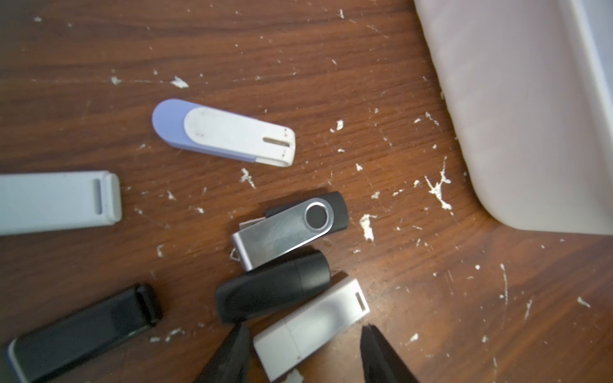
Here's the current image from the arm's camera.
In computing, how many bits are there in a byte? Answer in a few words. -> Eight bits
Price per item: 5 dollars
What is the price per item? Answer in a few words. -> 5 dollars
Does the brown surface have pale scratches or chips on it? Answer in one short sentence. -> Yes, the brown surface has pale scratched or chipped marks.
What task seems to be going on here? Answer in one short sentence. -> A gripper seems to be picking up USB sticks, perhaps to put them in the white container.
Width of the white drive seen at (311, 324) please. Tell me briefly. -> Something like 2.0 centimetres.
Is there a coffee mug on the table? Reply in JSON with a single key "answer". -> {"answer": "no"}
